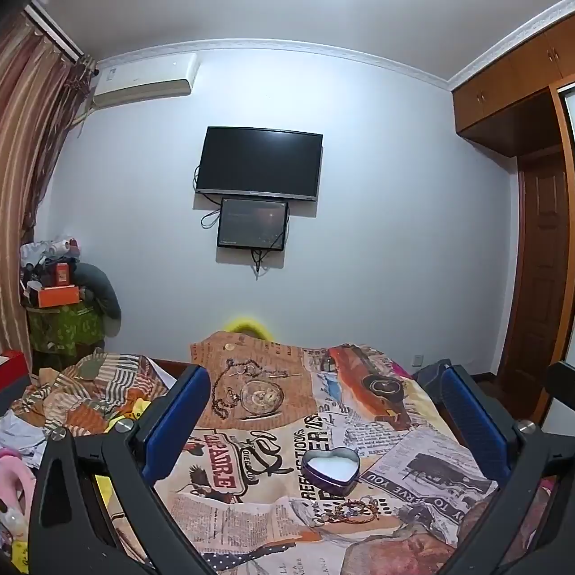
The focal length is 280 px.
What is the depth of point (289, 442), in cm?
48.5
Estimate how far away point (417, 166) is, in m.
1.735
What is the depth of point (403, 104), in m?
1.654
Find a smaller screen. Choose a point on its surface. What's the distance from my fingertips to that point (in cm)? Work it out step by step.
Where the fingertips would meet: pixel (324, 360), depth ≈ 13.1 cm
Smaller screen: pixel (253, 224), depth ≈ 150.9 cm
Ahead = object depth - fingertip depth = 150.9 - 13.1 = 137.8 cm
Right of the fingertips ≈ -41.0 cm
Down from the fingertips ≈ -40.3 cm
Straight-line distance = sqrt(ahead^2 + right^2 + down^2) = sqrt(137.8^2 + (-41.0)^2 + (-40.3)^2) = 149.3 cm
